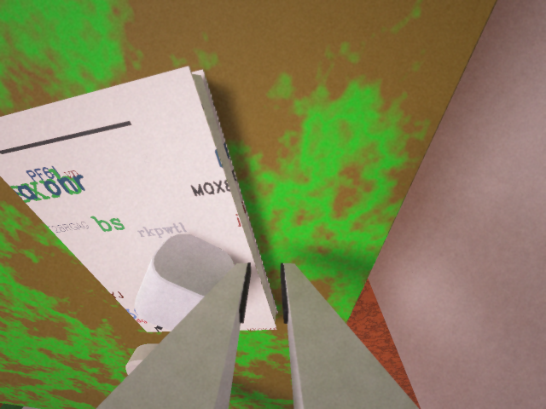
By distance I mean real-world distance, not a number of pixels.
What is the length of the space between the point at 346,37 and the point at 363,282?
158 mm

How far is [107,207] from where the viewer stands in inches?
4.68

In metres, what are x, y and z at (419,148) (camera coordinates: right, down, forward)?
(0.077, -0.029, 0.102)

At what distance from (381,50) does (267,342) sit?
0.26 m

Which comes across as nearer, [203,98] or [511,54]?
[203,98]

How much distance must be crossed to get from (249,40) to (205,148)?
51mm

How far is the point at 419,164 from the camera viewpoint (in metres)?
0.11

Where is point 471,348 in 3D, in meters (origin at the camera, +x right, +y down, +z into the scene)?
(0.417, 0.304, 0.409)

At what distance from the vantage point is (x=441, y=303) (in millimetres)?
491

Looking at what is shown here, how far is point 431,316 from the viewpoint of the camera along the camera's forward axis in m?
0.52

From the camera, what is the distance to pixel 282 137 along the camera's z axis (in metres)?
0.10

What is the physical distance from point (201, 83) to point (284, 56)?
4.0cm

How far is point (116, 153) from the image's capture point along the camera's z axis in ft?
0.33

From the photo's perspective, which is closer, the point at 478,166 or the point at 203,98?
the point at 203,98

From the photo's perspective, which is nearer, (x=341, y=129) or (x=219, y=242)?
(x=341, y=129)

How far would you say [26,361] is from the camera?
314 millimetres

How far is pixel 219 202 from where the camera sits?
11.0 centimetres
